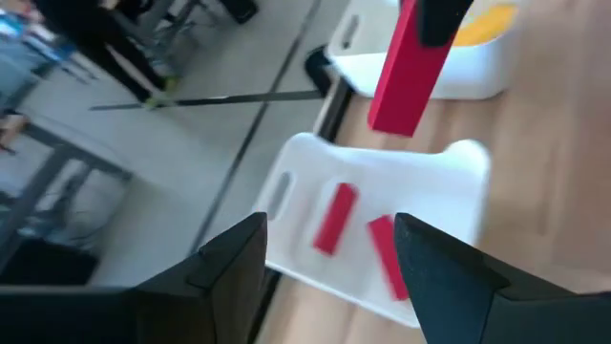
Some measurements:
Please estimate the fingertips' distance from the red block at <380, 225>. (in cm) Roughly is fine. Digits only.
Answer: 20
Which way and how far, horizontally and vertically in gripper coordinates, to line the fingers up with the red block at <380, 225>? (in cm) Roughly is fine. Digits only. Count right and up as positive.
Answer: [6, -9]
